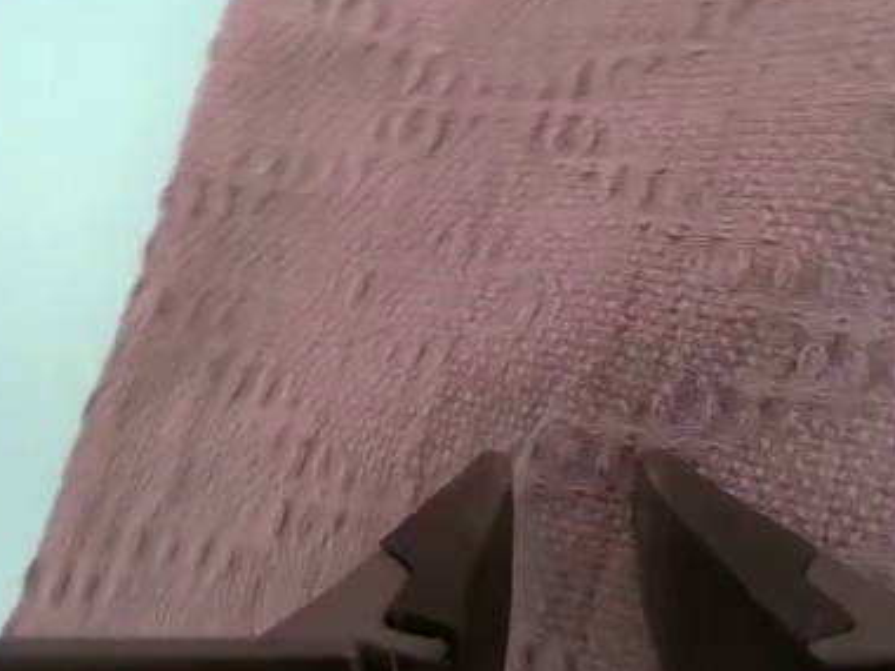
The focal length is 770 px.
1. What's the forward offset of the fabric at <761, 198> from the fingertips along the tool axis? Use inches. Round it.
About 1 inch along the axis.
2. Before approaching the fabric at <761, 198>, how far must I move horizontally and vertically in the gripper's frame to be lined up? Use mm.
It's 32 millimeters right and 36 millimeters up in the gripper's frame.
